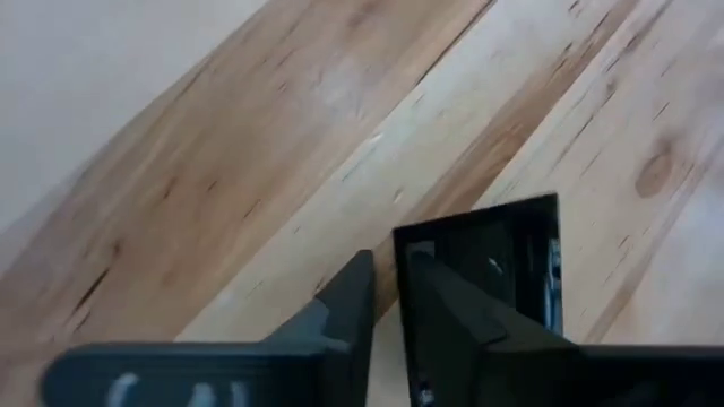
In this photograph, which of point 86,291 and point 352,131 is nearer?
point 86,291

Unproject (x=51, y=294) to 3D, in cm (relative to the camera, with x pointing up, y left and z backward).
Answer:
(-2.1, 7.4, -8.6)

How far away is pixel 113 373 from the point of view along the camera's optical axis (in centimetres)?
3.4

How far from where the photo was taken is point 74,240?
87 mm

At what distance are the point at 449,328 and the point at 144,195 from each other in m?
0.080

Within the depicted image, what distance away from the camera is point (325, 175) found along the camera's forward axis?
0.111m

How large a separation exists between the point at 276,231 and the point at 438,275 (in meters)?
0.048

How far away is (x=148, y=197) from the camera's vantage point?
0.303ft

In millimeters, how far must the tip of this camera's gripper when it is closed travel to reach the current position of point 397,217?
20

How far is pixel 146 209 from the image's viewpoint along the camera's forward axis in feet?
0.303

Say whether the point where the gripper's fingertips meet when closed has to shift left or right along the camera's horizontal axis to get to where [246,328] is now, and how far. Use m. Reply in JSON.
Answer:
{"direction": "left", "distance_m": 0.044}

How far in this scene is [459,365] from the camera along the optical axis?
0.221 ft

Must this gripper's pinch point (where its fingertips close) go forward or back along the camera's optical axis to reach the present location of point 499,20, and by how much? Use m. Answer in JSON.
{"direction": "forward", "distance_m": 0.021}

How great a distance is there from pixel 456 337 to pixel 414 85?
0.083 m

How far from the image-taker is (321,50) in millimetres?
107

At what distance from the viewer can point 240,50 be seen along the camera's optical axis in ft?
0.321

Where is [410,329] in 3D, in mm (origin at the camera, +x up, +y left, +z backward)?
(-37, -14, -112)

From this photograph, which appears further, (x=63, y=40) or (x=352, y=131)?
(x=352, y=131)

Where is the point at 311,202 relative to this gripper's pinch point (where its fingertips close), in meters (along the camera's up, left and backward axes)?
(0.020, 0.026, -0.001)

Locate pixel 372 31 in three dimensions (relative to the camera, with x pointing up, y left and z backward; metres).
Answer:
(0.054, -0.002, -0.113)

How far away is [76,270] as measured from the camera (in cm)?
8.7

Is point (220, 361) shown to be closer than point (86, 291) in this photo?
Yes

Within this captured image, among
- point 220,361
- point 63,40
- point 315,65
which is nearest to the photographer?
point 220,361

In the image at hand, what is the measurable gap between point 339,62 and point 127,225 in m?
0.073

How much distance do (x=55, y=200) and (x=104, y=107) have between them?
2.4cm

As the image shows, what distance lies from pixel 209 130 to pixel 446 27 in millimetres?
84

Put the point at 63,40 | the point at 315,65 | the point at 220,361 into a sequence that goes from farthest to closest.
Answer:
1. the point at 315,65
2. the point at 63,40
3. the point at 220,361
